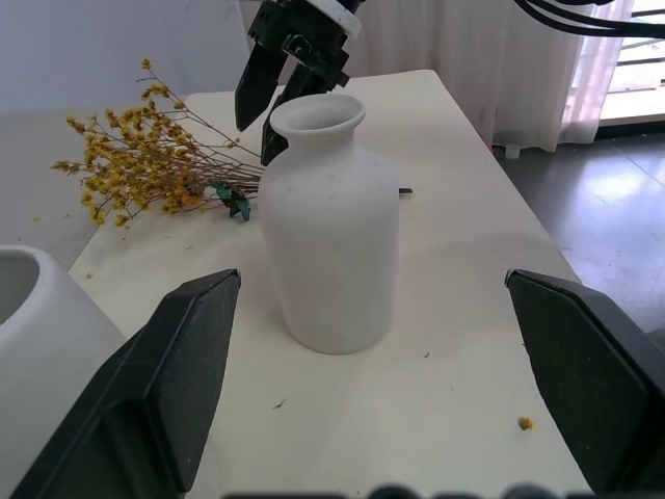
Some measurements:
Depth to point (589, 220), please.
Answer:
approximately 1442 millimeters
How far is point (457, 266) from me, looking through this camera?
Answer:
approximately 310 millimeters
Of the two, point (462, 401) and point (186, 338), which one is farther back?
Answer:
point (462, 401)
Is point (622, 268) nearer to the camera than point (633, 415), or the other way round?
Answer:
point (633, 415)
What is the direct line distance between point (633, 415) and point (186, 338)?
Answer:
approximately 73 millimeters
